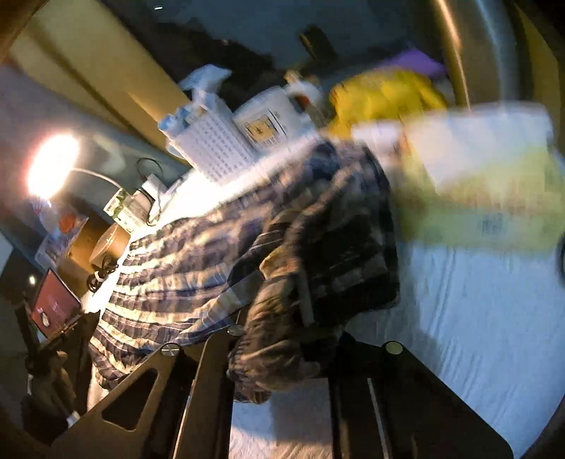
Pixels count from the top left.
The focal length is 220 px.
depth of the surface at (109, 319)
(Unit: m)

0.275 m

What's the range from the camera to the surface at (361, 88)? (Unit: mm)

185 mm

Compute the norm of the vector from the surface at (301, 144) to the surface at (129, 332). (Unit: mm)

366 mm

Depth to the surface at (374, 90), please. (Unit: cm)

17.6 cm

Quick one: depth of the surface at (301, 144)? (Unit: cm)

30.2 cm

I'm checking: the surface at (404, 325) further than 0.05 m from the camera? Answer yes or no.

Yes

